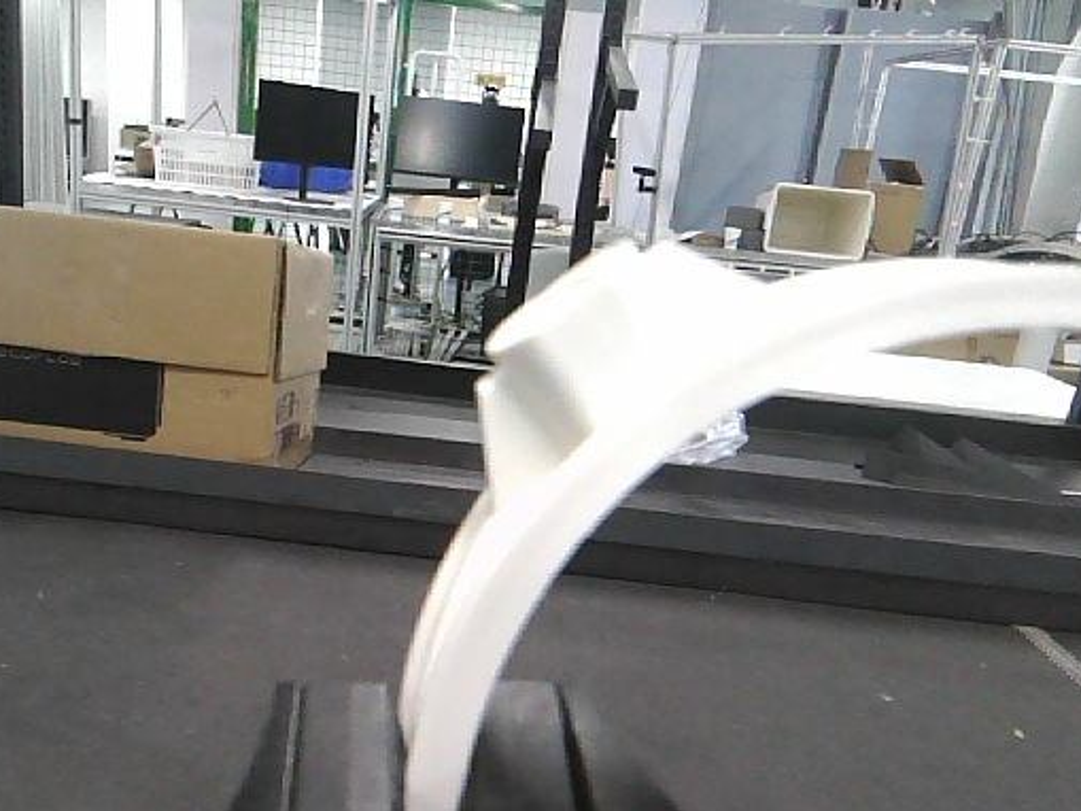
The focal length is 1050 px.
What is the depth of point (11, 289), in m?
0.990
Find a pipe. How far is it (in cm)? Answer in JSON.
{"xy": [587, 393], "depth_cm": 9.8}
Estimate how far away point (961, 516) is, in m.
1.228
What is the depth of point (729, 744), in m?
0.753
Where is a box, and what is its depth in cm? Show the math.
Location: (45, 321)
Edge pixels: (46, 441), (71, 215)
Span in the image = √((71 - 46)² + (441 - 215)²) = 227 px
True span ≈ 21.7 cm
Depth = focal length × true span / span in the image = 1050 × 21.7 / 227 = 100.4 cm
